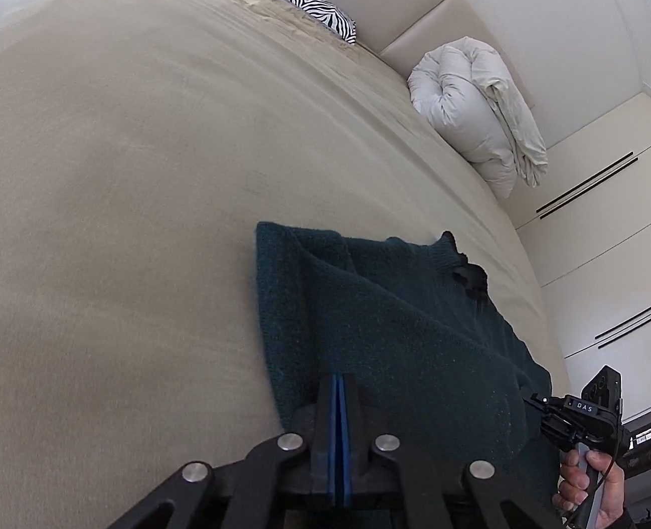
### The beige bed at [107, 180] to the spot at pixel [104, 390], how far?
a) 5 centimetres
b) 8 centimetres
c) 22 centimetres
d) 13 centimetres
b) 8 centimetres

### The spot at pixel [91, 311] to the spot at pixel [292, 398], how far?
a) 7 centimetres
b) 25 centimetres
c) 13 centimetres
a) 7 centimetres

### The spot at pixel [303, 55] to the spot at pixel [504, 281], how far?
a) 56 centimetres
b) 155 centimetres
c) 93 centimetres
a) 56 centimetres

### The spot at pixel [524, 389] to the spot at pixel [98, 252], how far?
a) 45 centimetres
b) 23 centimetres
a) 45 centimetres

### If I'm looking through this camera, how far away is the beige bed at [107, 180]?
a) 2 centimetres
b) 9 centimetres
c) 4 centimetres
d) 20 centimetres
b) 9 centimetres

### Which of the spot at pixel [292, 398] or the spot at pixel [524, 389] is the shorter distance from the camera?
a) the spot at pixel [292, 398]
b) the spot at pixel [524, 389]
a) the spot at pixel [292, 398]

